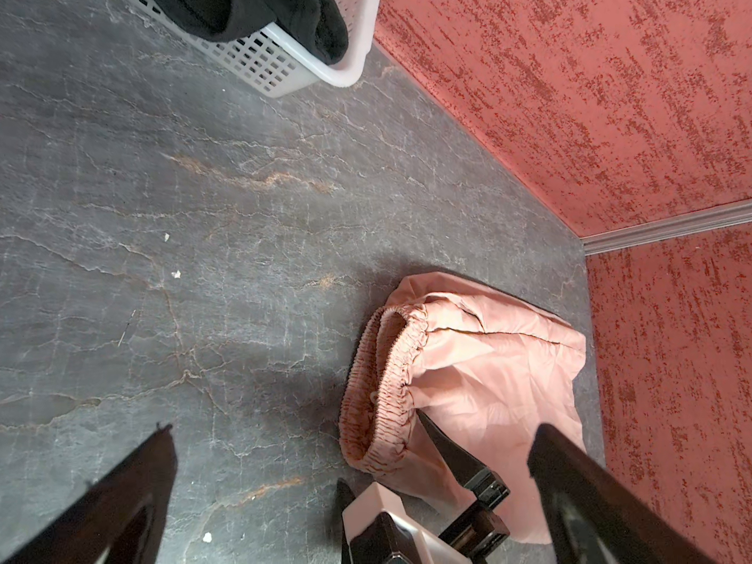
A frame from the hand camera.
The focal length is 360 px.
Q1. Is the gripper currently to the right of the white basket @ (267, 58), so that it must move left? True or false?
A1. True.

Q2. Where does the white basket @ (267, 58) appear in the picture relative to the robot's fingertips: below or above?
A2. Above.

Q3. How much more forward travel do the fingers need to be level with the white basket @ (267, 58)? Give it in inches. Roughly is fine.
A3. 11 inches.

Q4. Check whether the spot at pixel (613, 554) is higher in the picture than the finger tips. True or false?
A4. False.

